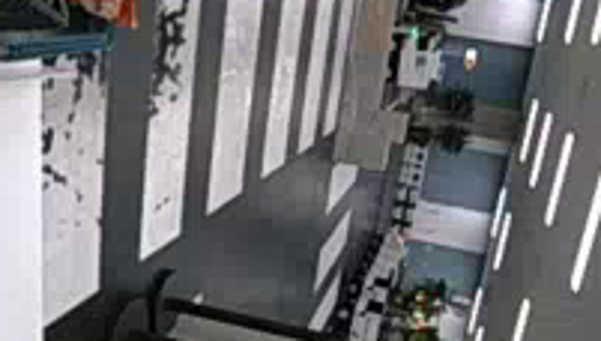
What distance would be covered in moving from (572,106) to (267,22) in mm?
6008

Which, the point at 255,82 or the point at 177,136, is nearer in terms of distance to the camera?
the point at 177,136

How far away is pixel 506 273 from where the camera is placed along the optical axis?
1061.0 cm

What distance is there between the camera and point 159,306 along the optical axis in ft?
9.735

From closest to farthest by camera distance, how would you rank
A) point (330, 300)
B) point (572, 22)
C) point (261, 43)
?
point (261, 43) → point (330, 300) → point (572, 22)

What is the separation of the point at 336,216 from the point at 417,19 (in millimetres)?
3631

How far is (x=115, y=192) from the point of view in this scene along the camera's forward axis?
8.033 feet

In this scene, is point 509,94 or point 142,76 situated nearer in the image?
point 142,76

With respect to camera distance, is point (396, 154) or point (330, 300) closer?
point (330, 300)

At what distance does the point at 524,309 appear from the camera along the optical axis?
8433 mm

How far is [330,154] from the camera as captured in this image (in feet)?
21.674

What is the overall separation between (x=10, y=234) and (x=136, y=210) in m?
2.004

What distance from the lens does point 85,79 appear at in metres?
2.117

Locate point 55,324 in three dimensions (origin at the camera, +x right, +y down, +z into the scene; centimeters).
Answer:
(-83.7, 52.8, 218.8)

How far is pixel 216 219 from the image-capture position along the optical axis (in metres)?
3.600

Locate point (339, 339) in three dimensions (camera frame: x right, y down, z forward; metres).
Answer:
(0.179, 0.780, 2.940)

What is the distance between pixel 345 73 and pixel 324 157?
0.917 metres

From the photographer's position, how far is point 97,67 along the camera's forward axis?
7.153 feet

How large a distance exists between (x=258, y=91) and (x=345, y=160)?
9.964ft

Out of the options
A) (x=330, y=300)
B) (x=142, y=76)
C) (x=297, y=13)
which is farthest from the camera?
(x=330, y=300)

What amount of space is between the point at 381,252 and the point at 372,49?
5.986 meters

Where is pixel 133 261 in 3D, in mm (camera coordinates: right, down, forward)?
(-699, 383, 2697)

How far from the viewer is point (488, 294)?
1189.1 centimetres
